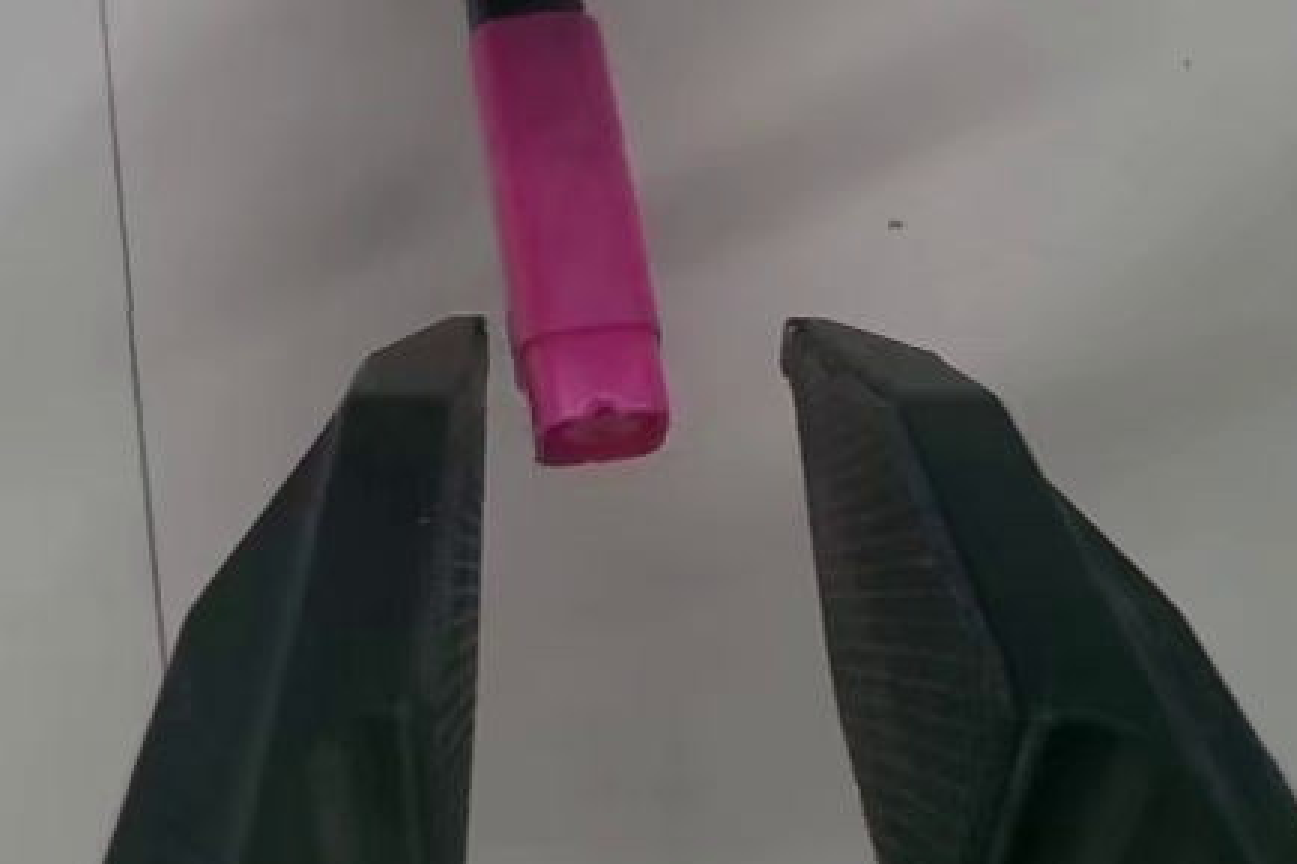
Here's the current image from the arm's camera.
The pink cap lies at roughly 9.7 centimeters from the camera.
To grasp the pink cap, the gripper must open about 1.2 centimeters.
